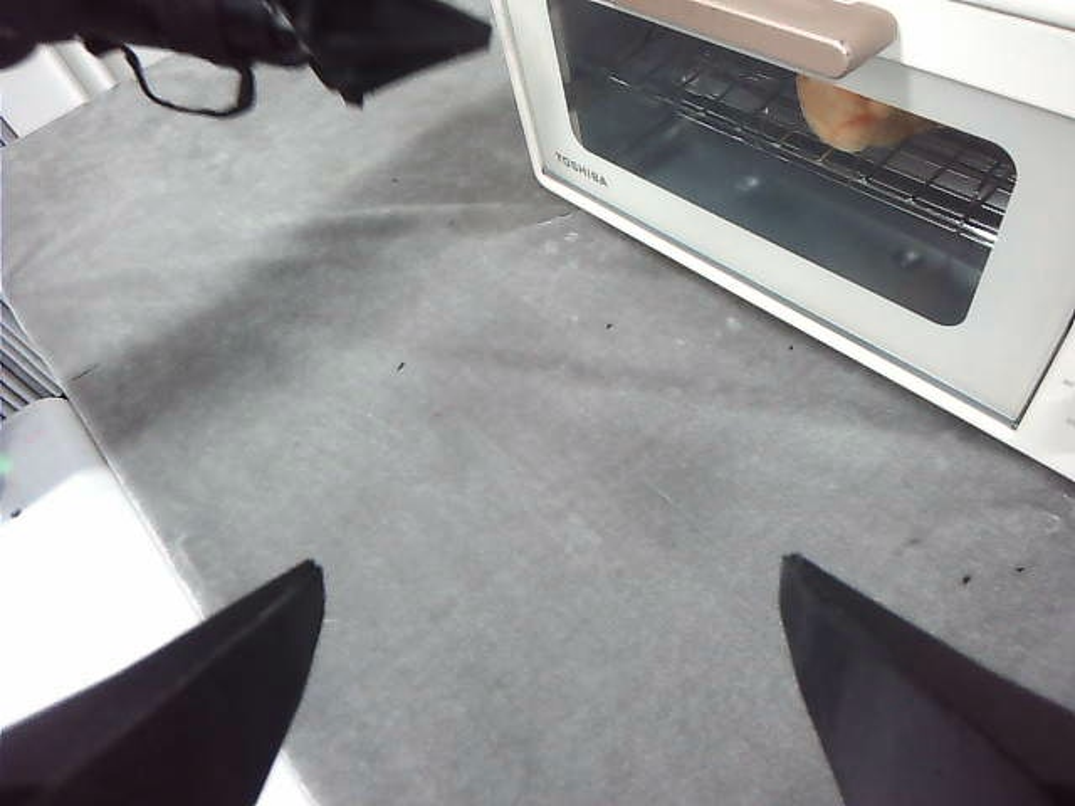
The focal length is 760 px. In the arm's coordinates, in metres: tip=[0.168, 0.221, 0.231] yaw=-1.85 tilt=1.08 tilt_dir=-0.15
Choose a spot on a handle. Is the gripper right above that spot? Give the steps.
Handle: at (827, 37)
Spot straight below the gripper: below the image
Error right in the image ≈ 0.080 m
Error up in the image ≈ 0.172 m
Image right, in the arm's axes = (cos(yaw), sin(yaw)) = (cos(-1.85), sin(-1.85)) = (-0.276, -0.961)
Image up, in the arm's axes = (-sin(yaw), cos(yaw)) = (0.961, -0.276)
Move = error right * image right + error up * image up = 0.080 * (-0.276, -0.961) + 0.172 * (0.961, -0.276) = (0.143, -0.124) m
Goal = tip + move = (0.168, 0.221) + (0.143, -0.124) = (0.311, 0.097) m
Distance to move = sqrt(0.143^2 + (-0.124)^2) = 0.189 m
Lined up (within 0.02 m)? 0.189 >= 0.02, so no
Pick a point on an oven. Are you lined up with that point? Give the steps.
Oven: at (867, 205)
Spot straight below the gripper: below the image
Error right in the image ≈ 0.130 m
Error up in the image ≈ 0.272 m
Image right, in the arm's axes = (cos(yaw), sin(yaw)) = (cos(-1.85), sin(-1.85)) = (-0.276, -0.961)
Image up, in the arm's axes = (-sin(yaw), cos(yaw)) = (0.961, -0.276)
Move = error right * image right + error up * image up = 0.130 * (-0.276, -0.961) + 0.272 * (0.961, -0.276) = (0.226, -0.200) m
Goal = tip + move = (0.168, 0.221) + (0.226, -0.200) = (0.394, 0.021) m
Distance to move = sqrt(0.226^2 + (-0.200)^2) = 0.302 m
Lined up (within 0.02 m)? 0.302 >= 0.02, so no
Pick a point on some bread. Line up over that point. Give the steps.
Bread: at (849, 121)
Spot straight below the gripper: below the image
Error right in the image ≈ 0.108 m
Error up in the image ≈ 0.243 m
Image right, in the arm's axes = (cos(yaw), sin(yaw)) = (cos(-1.85), sin(-1.85)) = (-0.276, -0.961)
Image up, in the arm's axes = (-sin(yaw), cos(yaw)) = (0.961, -0.276)
Move = error right * image right + error up * image up = 0.108 * (-0.276, -0.961) + 0.243 * (0.961, -0.276) = (0.204, -0.171) m
Goal = tip + move = (0.168, 0.221) + (0.204, -0.171) = (0.372, 0.050) m
Distance to move = sqrt(0.204^2 + (-0.171)^2) = 0.266 m
Already lined up (within 0.02 m)? 0.266 >= 0.02, so no
